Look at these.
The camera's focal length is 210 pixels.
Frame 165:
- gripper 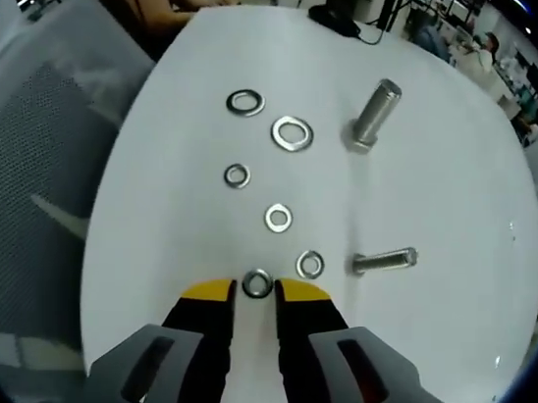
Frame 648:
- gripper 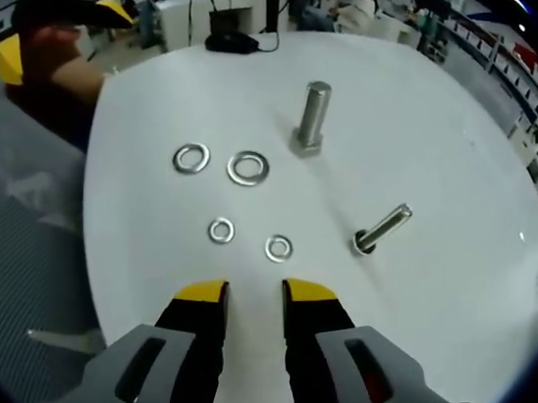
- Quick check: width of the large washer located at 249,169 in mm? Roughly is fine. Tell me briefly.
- 36 millimetres
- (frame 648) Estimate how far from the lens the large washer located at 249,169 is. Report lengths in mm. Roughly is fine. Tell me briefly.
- It's 179 millimetres away.
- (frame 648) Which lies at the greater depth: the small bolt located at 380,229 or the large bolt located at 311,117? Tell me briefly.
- The large bolt is more distant.
